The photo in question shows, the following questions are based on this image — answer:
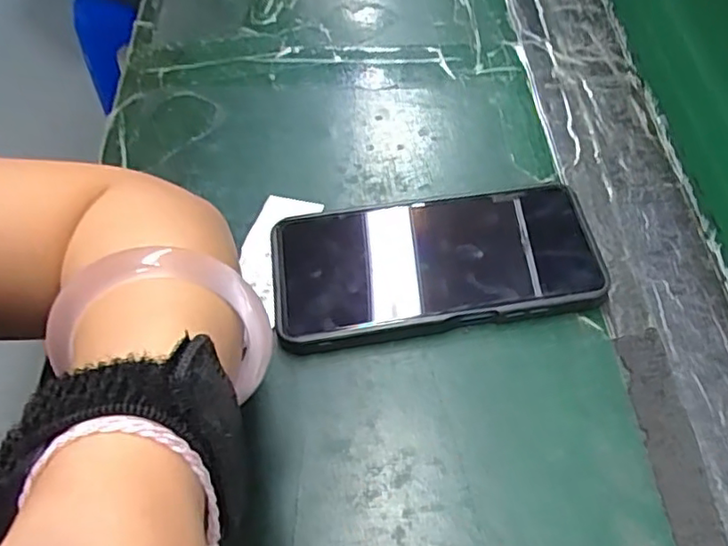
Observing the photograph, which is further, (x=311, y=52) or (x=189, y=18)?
(x=189, y=18)

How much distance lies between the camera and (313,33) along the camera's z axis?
1.637 feet

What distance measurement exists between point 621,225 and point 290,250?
0.607ft

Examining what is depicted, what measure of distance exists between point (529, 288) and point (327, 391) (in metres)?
0.111

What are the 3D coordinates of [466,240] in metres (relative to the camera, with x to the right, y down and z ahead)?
(0.056, -0.017, 0.322)

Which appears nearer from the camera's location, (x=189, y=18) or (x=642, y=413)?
(x=642, y=413)

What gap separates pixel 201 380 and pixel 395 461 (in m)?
0.140

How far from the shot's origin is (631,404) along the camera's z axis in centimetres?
26.4

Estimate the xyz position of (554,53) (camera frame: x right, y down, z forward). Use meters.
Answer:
(0.139, -0.157, 0.435)

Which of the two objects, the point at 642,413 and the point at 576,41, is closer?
the point at 642,413

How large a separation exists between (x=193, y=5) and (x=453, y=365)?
1.359 ft

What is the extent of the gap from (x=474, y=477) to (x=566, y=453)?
0.043 metres

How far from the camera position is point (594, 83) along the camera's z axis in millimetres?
410

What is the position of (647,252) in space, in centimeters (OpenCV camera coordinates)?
(15.6, -1.1, 31.4)

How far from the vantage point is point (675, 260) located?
30.9 centimetres

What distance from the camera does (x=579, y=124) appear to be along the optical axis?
385 mm

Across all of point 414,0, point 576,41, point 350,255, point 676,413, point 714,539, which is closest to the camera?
point 714,539

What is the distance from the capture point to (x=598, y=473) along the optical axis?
0.800ft

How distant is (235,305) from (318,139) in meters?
0.212

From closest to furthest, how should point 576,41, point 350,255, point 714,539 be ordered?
point 714,539, point 350,255, point 576,41

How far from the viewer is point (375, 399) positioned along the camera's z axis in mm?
280

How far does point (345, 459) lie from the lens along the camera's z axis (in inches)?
10.36

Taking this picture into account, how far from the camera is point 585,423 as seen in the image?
0.851 feet
